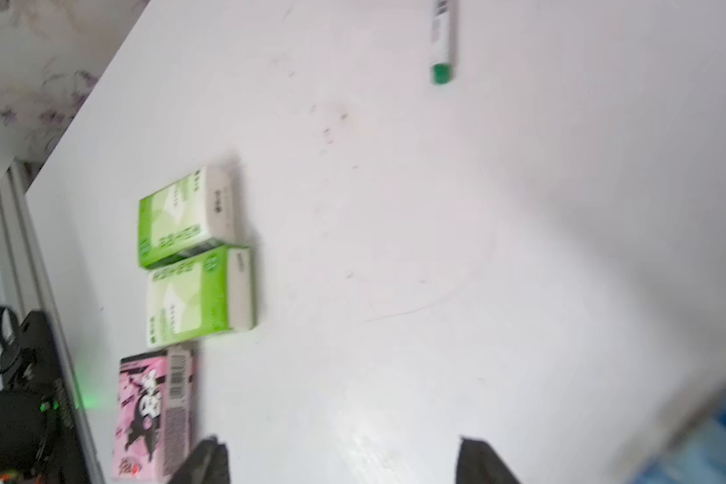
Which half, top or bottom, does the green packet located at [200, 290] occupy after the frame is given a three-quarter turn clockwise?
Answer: bottom
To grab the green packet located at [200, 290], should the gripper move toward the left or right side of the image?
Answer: left
